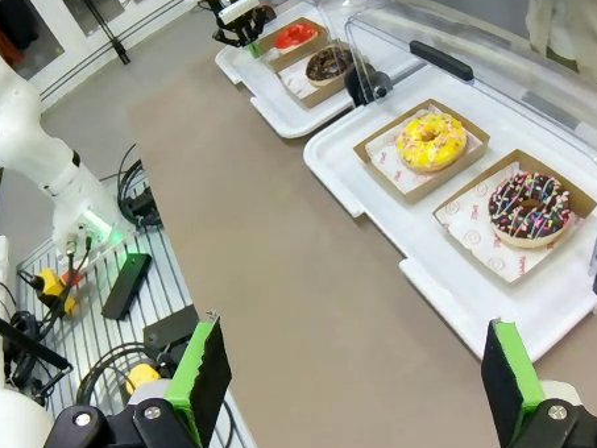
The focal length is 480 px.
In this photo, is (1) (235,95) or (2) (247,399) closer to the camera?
(2) (247,399)

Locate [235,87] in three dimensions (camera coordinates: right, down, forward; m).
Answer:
(-0.134, -0.282, 0.965)

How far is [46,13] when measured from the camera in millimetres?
3461

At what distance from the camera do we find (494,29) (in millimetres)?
2121

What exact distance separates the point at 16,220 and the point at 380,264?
3107mm

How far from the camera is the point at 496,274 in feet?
1.56

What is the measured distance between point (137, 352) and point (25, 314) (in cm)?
35.5

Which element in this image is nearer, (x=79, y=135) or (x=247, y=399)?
(x=247, y=399)

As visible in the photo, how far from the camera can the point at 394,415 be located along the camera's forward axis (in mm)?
443

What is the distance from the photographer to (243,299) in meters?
0.61

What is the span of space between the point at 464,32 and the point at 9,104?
840mm

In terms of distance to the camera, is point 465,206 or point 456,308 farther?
point 465,206

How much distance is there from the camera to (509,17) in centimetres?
214.8

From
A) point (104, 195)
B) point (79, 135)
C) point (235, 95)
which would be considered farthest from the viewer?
point (79, 135)

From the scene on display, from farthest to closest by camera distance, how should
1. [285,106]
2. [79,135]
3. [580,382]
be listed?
[79,135] > [285,106] > [580,382]

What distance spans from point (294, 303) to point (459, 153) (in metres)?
0.28

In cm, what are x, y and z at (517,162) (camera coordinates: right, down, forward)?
(26.3, -7.2, 53.2)

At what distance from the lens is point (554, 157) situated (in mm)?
536

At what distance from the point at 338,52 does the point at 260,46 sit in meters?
0.30

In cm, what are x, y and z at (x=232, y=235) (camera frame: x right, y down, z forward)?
(-9.6, 1.7, 69.4)

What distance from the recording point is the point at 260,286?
0.61 metres

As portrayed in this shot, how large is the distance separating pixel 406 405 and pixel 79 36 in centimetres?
426.4

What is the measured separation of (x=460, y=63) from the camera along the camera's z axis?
41.3cm
